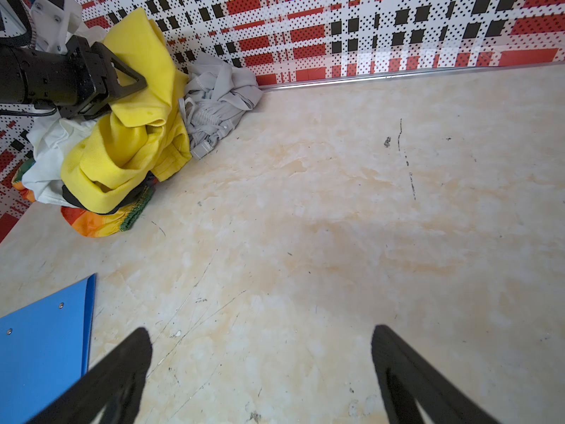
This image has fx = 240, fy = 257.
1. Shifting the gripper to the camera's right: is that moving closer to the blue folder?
no
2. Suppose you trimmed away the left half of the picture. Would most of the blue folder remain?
no
